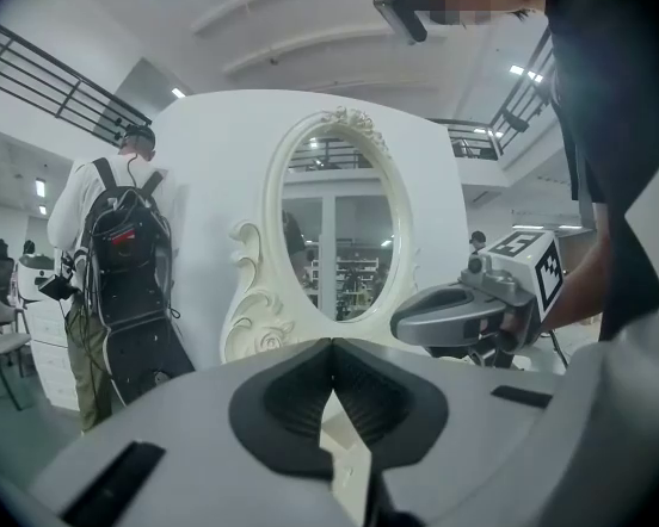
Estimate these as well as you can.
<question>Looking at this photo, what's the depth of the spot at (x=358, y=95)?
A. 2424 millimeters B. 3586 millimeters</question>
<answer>B</answer>
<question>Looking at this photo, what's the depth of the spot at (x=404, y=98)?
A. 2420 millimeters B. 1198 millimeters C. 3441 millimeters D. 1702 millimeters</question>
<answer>C</answer>
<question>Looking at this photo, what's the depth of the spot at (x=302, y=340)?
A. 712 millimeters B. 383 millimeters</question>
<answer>B</answer>
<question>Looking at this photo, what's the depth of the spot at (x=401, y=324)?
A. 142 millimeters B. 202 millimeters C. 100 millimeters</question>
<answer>A</answer>
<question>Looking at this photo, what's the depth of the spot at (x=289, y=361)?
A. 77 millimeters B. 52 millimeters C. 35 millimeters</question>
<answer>A</answer>
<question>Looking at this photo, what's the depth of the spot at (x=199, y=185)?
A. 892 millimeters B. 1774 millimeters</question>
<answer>A</answer>
